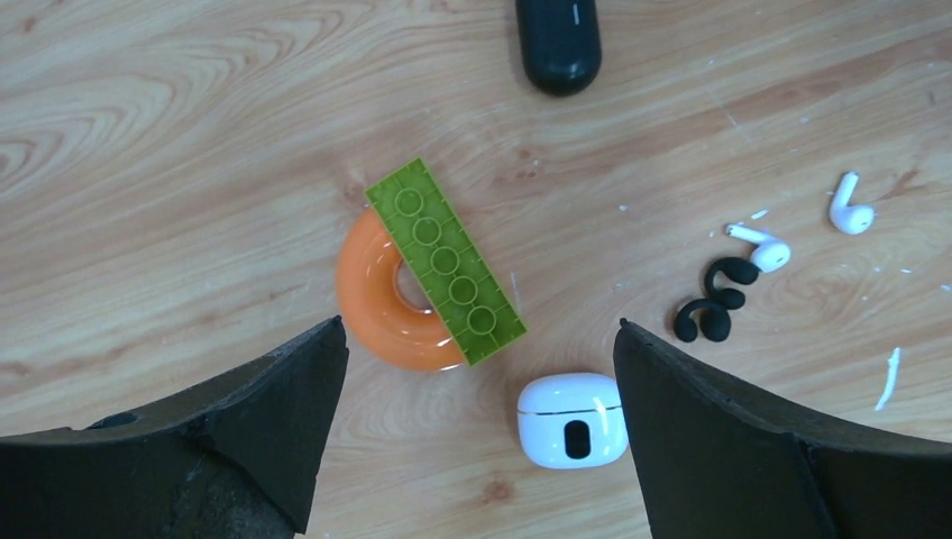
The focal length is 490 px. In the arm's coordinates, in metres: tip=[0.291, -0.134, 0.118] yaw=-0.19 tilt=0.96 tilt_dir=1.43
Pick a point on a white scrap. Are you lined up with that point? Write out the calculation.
White scrap: at (897, 353)
Going straight down, the gripper lands at: (490, 322)
Gap right in the image ≈ 0.207 m
Gap up in the image ≈ -0.014 m
Image right, in the arm's axes = (cos(yaw), sin(yaw)) = (cos(-0.19), sin(-0.19)) = (0.982, -0.189)
Image up, in the arm's axes = (-sin(yaw), cos(yaw)) = (0.189, 0.982)
Move = gap right × image right + gap up × image up = 0.207 × (0.982, -0.189) + (-0.014) × (0.189, 0.982) = (0.201, -0.053) m
Goal = tip + move = (0.291, -0.134) + (0.201, -0.053) = (0.492, -0.187) m
Distance to move = √(0.201² + (-0.053)²) = 0.208 m
Lined up (within 0.02 m)? 0.208 ≥ 0.02, so no
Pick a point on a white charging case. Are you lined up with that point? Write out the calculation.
White charging case: at (573, 435)
Going straight down, the gripper lands at: (490, 322)
Gap right in the image ≈ 0.040 m
Gap up in the image ≈ -0.052 m
Image right, in the arm's axes = (cos(yaw), sin(yaw)) = (cos(-0.19), sin(-0.19)) = (0.982, -0.189)
Image up, in the arm's axes = (-sin(yaw), cos(yaw)) = (0.189, 0.982)
Move = gap right × image right + gap up × image up = 0.040 × (0.982, -0.189) + (-0.052) × (0.189, 0.982) = (0.029, -0.059) m
Goal = tip + move = (0.291, -0.134) + (0.029, -0.059) = (0.320, -0.193) m
Distance to move = √(0.029² + (-0.059)²) = 0.066 m
Lined up (within 0.02 m)? 0.066 ≥ 0.02, so no
